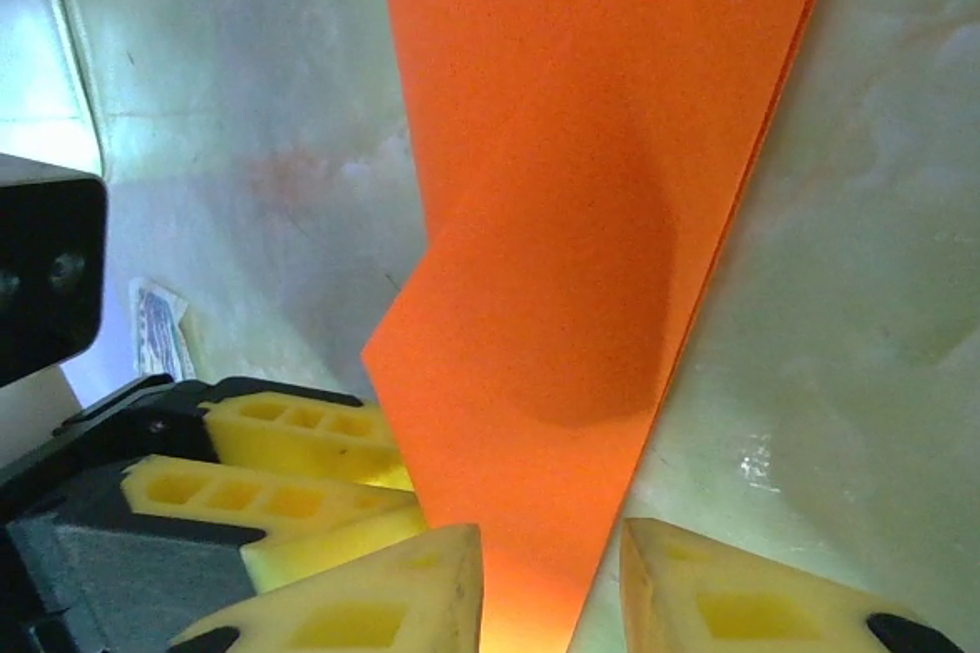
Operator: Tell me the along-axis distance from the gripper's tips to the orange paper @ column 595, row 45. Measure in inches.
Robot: Roughly 1.5 in.
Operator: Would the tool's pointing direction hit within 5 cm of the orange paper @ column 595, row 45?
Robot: No.
